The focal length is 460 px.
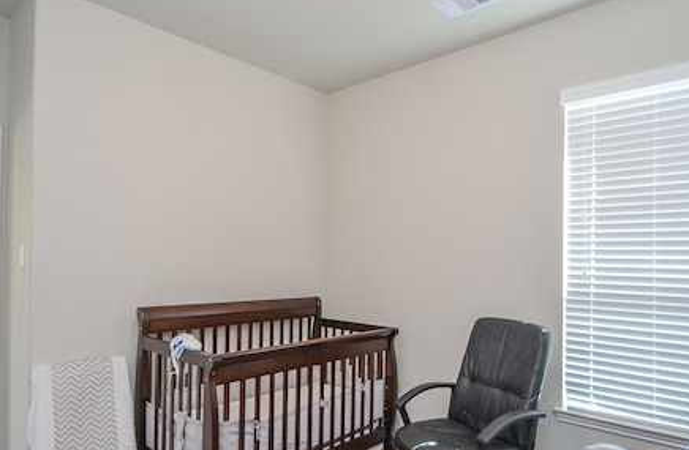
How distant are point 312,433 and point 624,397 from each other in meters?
1.70

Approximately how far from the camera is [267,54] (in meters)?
3.26

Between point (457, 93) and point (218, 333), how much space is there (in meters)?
2.25

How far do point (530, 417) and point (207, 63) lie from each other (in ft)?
9.38

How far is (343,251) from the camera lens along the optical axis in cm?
374

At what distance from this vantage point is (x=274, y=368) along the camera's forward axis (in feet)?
7.95

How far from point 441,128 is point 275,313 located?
5.71 ft

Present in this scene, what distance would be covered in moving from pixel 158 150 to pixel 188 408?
1.53 m

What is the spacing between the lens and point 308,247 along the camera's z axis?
12.4ft

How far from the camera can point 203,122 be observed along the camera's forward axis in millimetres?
3130

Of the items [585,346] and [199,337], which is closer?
[585,346]

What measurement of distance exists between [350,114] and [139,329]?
88.2 inches

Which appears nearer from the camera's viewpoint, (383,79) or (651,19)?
(651,19)

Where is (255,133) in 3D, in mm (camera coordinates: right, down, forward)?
(-650, -656, 3448)

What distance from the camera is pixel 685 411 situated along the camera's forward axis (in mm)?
2103

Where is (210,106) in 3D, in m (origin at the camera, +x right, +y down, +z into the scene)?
(-0.89, -0.78, 3.18)

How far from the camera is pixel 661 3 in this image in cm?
234

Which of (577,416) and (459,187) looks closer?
(577,416)

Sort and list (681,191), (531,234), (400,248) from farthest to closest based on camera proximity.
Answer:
(400,248) → (531,234) → (681,191)

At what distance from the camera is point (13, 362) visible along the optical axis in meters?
2.53

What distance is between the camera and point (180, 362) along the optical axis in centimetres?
235

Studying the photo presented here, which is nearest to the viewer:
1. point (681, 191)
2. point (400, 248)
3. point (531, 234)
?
point (681, 191)

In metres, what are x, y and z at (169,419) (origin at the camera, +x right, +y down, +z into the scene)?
(-0.92, 1.03, 2.37)
